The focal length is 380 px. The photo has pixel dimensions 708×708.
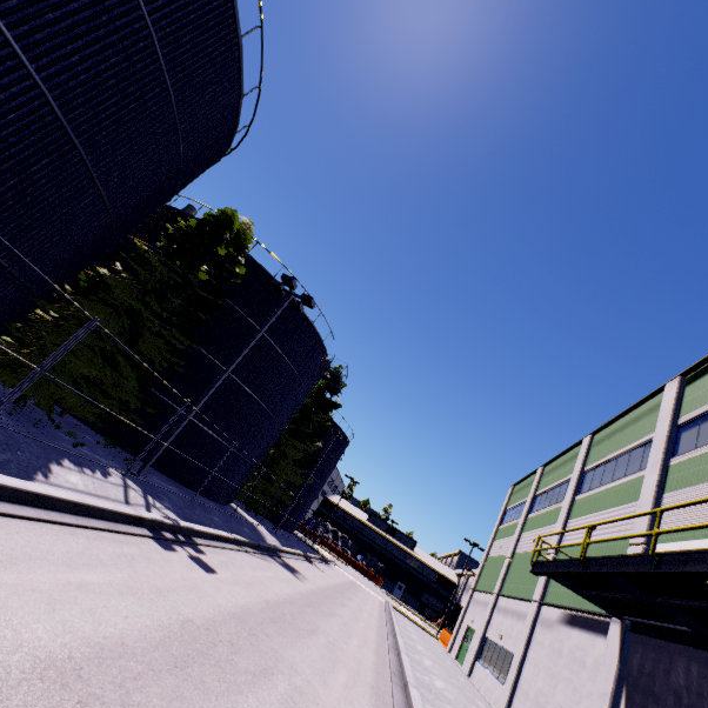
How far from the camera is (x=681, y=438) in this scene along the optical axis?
14.5 meters

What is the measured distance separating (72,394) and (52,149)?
7474 mm

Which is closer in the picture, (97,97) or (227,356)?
(97,97)

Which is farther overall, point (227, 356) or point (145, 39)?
point (227, 356)

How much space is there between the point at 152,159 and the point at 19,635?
12.1 m

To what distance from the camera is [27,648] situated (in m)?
3.56

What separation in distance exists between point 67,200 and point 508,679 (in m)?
25.9

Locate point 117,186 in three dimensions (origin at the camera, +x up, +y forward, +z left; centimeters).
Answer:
(496, 1101, 700)

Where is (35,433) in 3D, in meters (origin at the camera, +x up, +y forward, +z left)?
(-2.18, 10.47, 8.79)

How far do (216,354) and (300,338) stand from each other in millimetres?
5683

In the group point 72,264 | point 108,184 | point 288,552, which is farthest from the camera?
point 288,552

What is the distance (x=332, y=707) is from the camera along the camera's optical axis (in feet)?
22.3

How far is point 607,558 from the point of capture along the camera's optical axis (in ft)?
29.3

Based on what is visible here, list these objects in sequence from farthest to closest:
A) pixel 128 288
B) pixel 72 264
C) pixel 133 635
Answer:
1. pixel 128 288
2. pixel 72 264
3. pixel 133 635

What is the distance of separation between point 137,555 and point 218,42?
1359cm

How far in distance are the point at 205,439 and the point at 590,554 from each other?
19.6 m

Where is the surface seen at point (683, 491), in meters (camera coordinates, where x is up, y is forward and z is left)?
(-4.59, 12.74, -11.10)

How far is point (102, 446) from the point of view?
51.2ft

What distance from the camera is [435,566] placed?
7437 centimetres

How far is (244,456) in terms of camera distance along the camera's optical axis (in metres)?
23.9

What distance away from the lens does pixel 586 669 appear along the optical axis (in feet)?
43.8

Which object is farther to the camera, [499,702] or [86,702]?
[499,702]

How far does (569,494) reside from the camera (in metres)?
21.7
